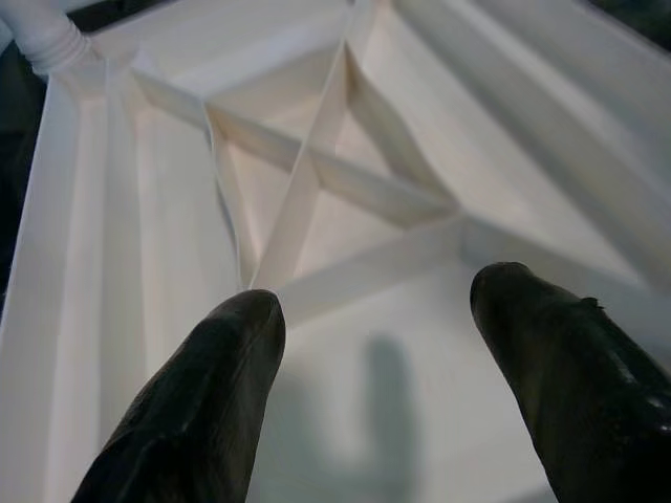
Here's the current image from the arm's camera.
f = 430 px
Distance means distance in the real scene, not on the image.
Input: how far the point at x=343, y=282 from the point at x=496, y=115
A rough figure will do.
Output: 108 mm.
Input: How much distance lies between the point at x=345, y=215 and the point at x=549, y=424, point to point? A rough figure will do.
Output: 136 mm.
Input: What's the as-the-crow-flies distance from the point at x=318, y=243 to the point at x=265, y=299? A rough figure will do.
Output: 98 mm.
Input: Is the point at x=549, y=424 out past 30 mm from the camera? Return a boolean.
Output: True
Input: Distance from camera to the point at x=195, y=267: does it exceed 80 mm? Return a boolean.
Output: True
